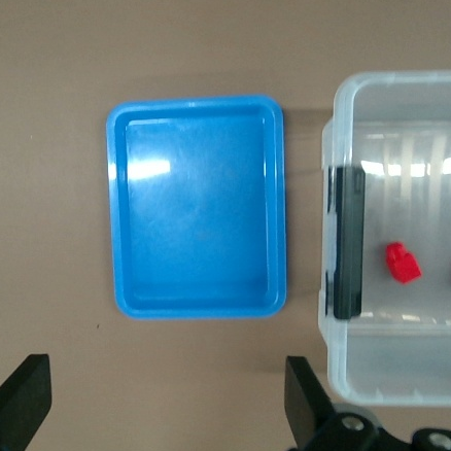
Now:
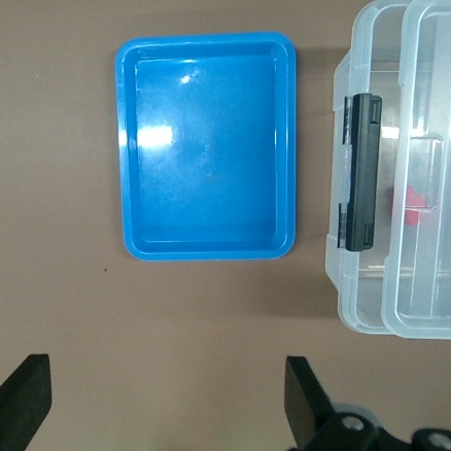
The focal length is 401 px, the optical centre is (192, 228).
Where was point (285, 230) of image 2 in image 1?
[276, 287]
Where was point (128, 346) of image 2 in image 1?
[119, 403]
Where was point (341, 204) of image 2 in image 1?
[328, 271]
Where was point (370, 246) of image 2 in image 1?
[358, 313]
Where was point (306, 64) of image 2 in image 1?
[294, 123]
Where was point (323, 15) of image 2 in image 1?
[309, 79]
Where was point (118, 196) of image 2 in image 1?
[110, 253]
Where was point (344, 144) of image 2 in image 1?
[329, 213]
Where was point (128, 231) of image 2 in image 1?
[119, 289]
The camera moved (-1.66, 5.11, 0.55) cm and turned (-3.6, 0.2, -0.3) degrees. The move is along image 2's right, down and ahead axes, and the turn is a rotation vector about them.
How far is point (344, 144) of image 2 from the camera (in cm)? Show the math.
Match in image 1: (329, 213)
Lens distortion: small
Without the rotation = (329, 213) rotated by (3.6, -0.2, 0.3) degrees = (328, 188)
Parallax in y = 188 - 144 = 44 px
Pixels from centre = 188 - 228 = -40 px
Depth = (focal length × move down - pixels from centre × move ahead) / parallax = (401 × 5.11 - (-40) × 0.55) / 44 = (2049.11 - (-22)) / 44 = 2071.11 / 44 = 47.1 cm
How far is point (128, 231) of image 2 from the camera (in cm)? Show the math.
Match in image 1: (119, 289)
Lens distortion: small
Without the rotation = (119, 289) rotated by (3.6, -0.2, 0.3) degrees = (118, 263)
Parallax in y = 263 - 231 = 32 px
Pixels from centre = 263 - 228 = 35 px
Depth = (focal length × move down - pixels from centre × move ahead) / parallax = (401 × 5.11 - 35 × 0.55) / 32 = (2049.11 - 19.25) / 32 = 2029.86 / 32 = 63.4 cm
